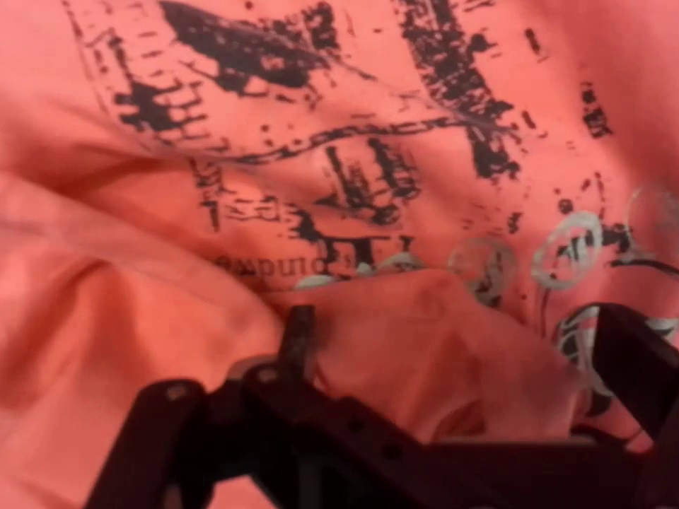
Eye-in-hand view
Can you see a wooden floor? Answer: no
